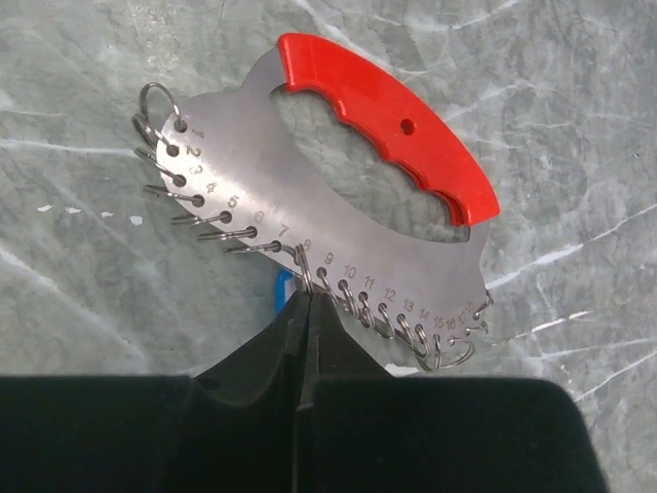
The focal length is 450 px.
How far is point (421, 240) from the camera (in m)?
0.198
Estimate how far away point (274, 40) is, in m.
0.164
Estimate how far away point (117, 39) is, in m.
0.147
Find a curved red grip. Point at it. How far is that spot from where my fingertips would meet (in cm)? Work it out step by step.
Where the fingertips would meet: at (310, 300), depth ≈ 14.9 cm
Curved red grip: at (378, 107), depth ≈ 17.4 cm
Forward = object depth − fingertip depth = 17.4 − 14.9 = 2.5 cm
Right of the fingertips ≈ 2.6 cm
Down from the fingertips ≈ -7.2 cm
Distance = √(forward² + right² + down²) = √(2.5² + 2.6² + (-7.2)²) = 8.1 cm
